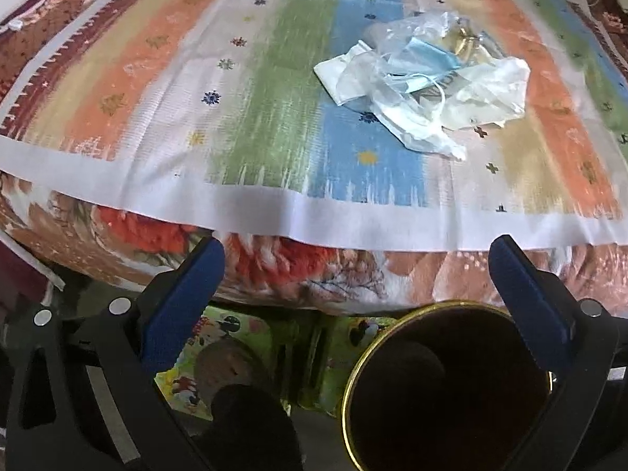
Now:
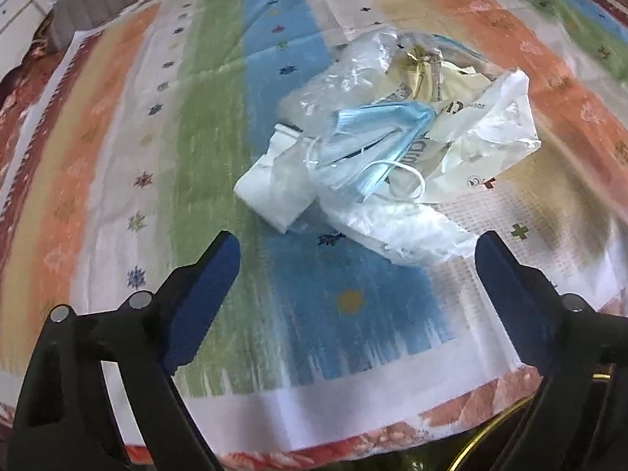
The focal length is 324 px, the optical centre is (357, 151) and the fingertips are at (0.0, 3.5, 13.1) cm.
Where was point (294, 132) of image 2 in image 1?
[370, 49]
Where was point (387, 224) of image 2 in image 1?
[410, 123]
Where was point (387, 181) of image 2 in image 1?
[421, 94]
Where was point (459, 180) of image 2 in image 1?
[464, 114]
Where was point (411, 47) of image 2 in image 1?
[465, 27]
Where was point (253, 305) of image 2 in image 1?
[301, 137]
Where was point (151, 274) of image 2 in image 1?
[226, 99]
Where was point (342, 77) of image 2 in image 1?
[416, 25]
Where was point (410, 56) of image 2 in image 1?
[462, 31]
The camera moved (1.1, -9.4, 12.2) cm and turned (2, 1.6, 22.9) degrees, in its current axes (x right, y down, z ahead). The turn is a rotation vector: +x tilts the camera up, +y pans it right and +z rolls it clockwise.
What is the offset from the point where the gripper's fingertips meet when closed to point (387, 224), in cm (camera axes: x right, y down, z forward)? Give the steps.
In image 1: (410, 123)
Lens distortion: small
Corrected for the turn = (410, 123) rotated by (-2, -1.6, -22.9) degrees = (388, 118)
Parallax in y = 118 - 224 = -106 px
Pixels from centre = 118 - 151 = -33 px
Depth = (focal length × move down - pixels from centre × move ahead) / parallax = (324 × (-9.4) - (-33) × 12.2) / (-106) = (-3045.6 - (-402.6)) / (-106) = -2643 / (-106) = 24.9 cm
Right of the camera ≈ 2.4 cm
Down from the camera ≈ 5.8 cm
Offset = (right, down, depth) - fingertips = (2.4, 5.8, 24.9) - (0.0, 3.5, 13.1) = (2.4, 2.3, 11.8) cm
Between the fingers? no
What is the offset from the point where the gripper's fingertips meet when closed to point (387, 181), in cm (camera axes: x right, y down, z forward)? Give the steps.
In image 1: (421, 94)
Lens distortion: small
Corrected for the turn = (421, 94) rotated by (-2, -1.6, -22.9) degrees = (387, 87)
Parallax in y = 87 - 181 = -94 px
Pixels from centre = 87 - 151 = -64 px
Depth = (focal length × move down - pixels from centre × move ahead) / parallax = (324 × (-9.4) - (-64) × 12.2) / (-94) = (-3045.6 - (-780.8)) / (-94) = -2264.8 / (-94) = 24.1 cm
Right of the camera = (x - centre x) × depth / focal length = (387 - 357) × 24.1 / 324 = 2.2 cm
Down from the camera = (y - centre y) × depth / focal length = (181 - 151) × 24.1 / 324 = 2.2 cm
Offset = (right, down, depth) - fingertips = (2.2, 2.2, 24.1) - (0.0, 3.5, 13.1) = (2.2, -1.3, 11.0) cm
Between the fingers? no
